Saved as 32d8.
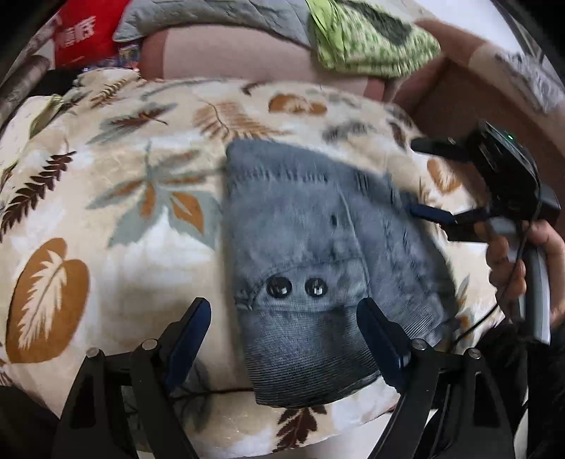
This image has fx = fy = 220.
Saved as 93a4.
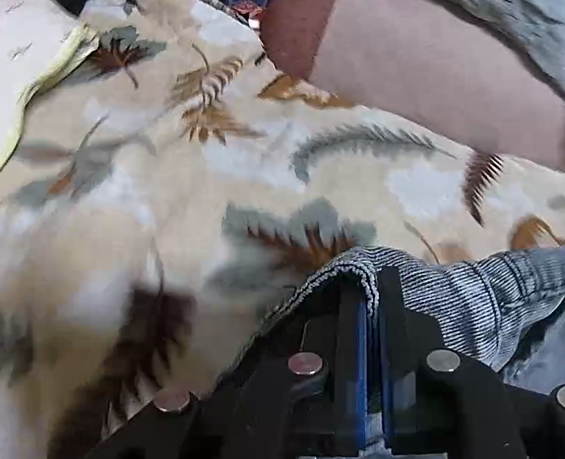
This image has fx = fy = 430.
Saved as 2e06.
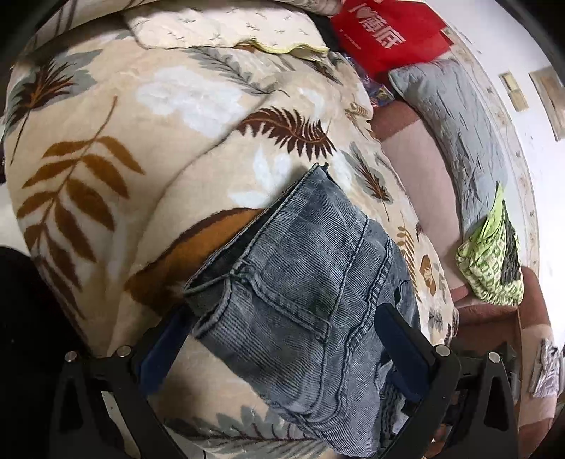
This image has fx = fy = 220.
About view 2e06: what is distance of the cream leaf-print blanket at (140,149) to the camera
10.6 cm
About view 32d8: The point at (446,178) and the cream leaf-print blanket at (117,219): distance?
59.2 cm
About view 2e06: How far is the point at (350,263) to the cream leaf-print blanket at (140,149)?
16.3 cm
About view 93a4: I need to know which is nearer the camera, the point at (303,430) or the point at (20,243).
the point at (303,430)
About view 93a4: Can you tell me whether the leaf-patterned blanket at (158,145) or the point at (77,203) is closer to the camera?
the point at (77,203)
